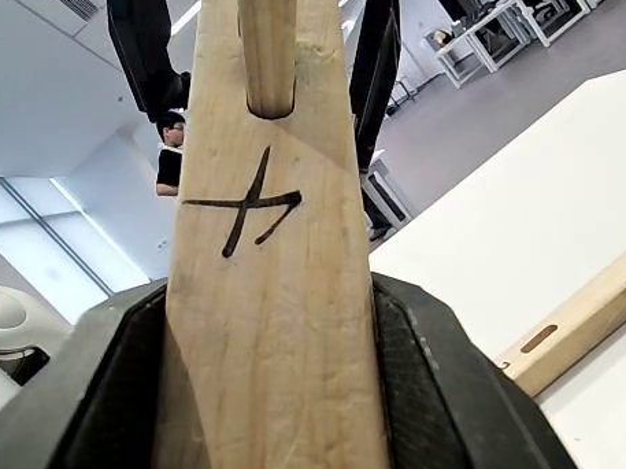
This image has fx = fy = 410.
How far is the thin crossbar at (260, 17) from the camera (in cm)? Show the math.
True size: about 1.2 cm
Edge pixels: (239, 17), (296, 17)
Size in pixels = 296 - 239 = 57 px
Depth = focal length * true size / size in pixels = 410 * 1.2 / 57 = 8.6 cm
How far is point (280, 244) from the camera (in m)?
0.089
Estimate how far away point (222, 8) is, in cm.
12.0
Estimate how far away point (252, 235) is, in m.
0.090
